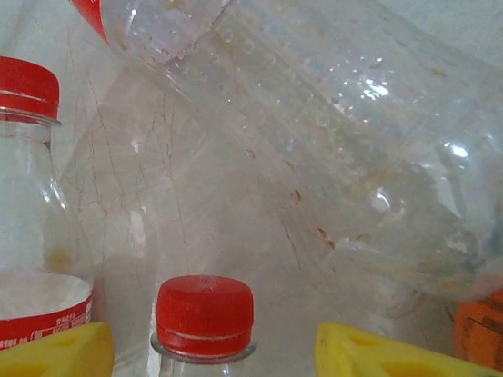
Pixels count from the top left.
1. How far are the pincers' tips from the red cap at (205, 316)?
Close to 0.8 centimeters.
